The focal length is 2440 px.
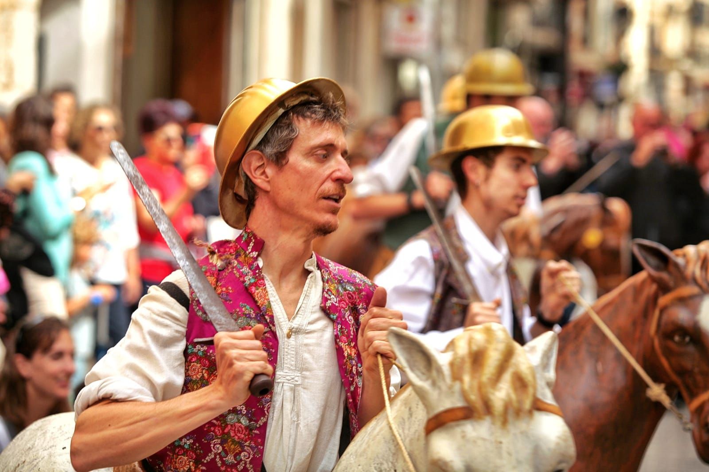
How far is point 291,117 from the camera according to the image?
670cm

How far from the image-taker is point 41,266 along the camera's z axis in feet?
48.5

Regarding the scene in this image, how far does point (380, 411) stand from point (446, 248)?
3.29 meters

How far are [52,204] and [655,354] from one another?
7195 mm

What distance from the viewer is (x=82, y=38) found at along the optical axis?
25.0 m

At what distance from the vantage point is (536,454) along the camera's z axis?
517cm

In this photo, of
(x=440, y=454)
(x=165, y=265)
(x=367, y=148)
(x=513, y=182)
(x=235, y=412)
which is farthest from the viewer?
(x=367, y=148)

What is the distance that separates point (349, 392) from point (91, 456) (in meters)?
0.91

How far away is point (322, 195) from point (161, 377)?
81 cm

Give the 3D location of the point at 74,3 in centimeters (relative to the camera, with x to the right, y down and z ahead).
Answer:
(-286, -238, 2497)

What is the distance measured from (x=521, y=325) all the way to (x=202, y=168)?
24.6 feet

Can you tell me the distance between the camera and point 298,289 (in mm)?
6734

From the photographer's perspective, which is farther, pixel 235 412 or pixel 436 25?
pixel 436 25

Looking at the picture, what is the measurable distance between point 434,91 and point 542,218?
31.7 meters

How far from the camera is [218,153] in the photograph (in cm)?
692

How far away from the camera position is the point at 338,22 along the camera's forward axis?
45031 millimetres

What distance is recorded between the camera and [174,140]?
17.6 metres

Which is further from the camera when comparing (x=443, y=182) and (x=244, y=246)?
(x=443, y=182)

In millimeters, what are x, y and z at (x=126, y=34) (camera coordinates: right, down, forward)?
(-2784, -2465, 29828)

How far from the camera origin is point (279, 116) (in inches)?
264

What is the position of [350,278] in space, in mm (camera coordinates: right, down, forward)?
(-12, 122, 6996)

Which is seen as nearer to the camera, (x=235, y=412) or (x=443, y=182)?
(x=235, y=412)

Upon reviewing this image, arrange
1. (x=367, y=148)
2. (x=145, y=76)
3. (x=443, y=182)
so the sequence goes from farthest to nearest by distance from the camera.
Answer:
(x=145, y=76), (x=367, y=148), (x=443, y=182)
